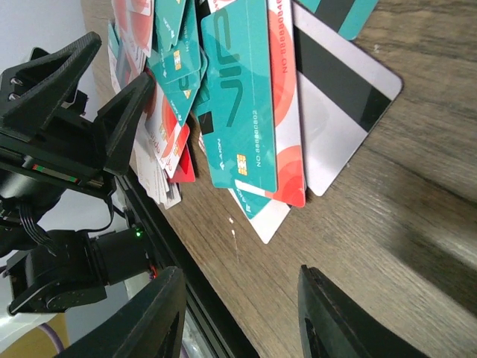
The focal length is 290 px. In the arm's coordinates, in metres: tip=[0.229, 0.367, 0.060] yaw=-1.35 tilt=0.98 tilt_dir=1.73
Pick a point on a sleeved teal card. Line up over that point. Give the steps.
Sleeved teal card: pixel (241, 133)
Where the gripper would land: (335, 240)
Error right in the picture ≈ -0.060 m
Error up in the picture ≈ 0.033 m
Picture right, in the arm's axes = (cos(yaw), sin(yaw)) = (cos(-1.35), sin(-1.35)) = (0.219, -0.976)
Picture up, in the arm's axes = (-sin(yaw), cos(yaw)) = (0.976, 0.219)
Move = error right · picture right + error up · picture up = -0.060 · (0.219, -0.976) + 0.033 · (0.976, 0.219) = (0.019, 0.066) m
New position = tip + move = (0.229, 0.367) + (0.019, 0.066) = (0.248, 0.433) m
Distance to move = √(0.019² + 0.066²) = 0.069 m
Lined up already (within 0.02 m)? 0.069 ≥ 0.02, so no
